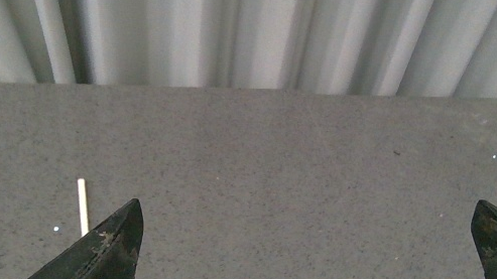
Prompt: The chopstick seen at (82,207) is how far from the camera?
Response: approximately 42.3 cm

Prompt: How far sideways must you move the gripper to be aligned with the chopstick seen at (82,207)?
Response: 20.3 cm to the left

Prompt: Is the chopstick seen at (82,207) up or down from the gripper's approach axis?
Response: down

